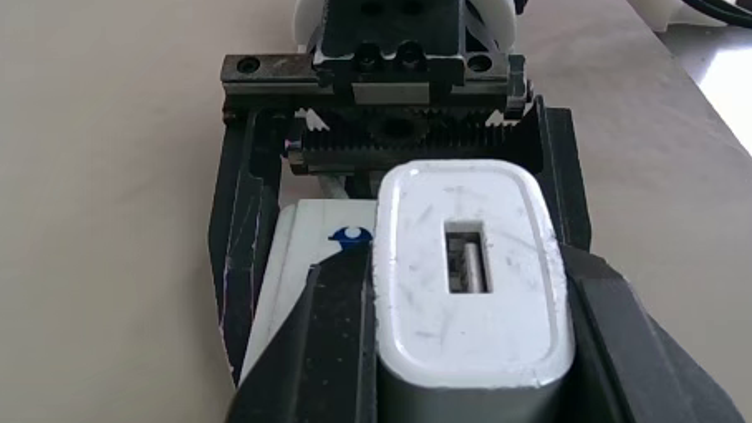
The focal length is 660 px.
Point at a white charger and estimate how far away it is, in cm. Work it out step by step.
Pixel: (474, 327)
Edge pixels: (380, 359), (573, 353)
Size in the image = √((573 − 380)² + (359 − 353)²) = 193 px
Physical size ≈ 2.1 cm
Distance = focal length × physical size / size in the image = 660 × 2.1 / 193 = 7.2 cm
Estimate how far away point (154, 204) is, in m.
0.207
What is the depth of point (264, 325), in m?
0.125
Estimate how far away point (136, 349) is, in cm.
16.6
